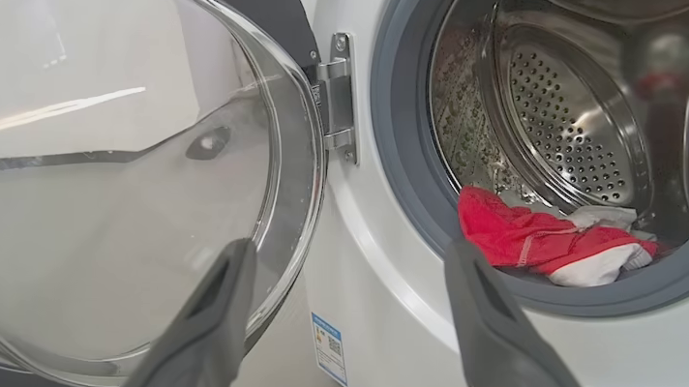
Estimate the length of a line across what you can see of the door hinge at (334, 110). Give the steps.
Physical size ≈ 11.7 cm
Edge pixels: (331, 42), (336, 152)
Apparent size = √((336 - 331)² + (152 - 42)²) = 110 px
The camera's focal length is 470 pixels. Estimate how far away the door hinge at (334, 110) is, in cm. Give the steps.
Distance = focal length × physical size / apparent size = 470 × 11.7 / 110 = 50.0 cm
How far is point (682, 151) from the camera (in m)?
0.605
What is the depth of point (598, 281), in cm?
38.5
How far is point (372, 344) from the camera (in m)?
0.619
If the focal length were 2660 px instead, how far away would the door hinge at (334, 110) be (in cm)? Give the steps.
Distance = focal length × physical size / apparent size = 2660 × 11.7 / 110 = 282.9 cm
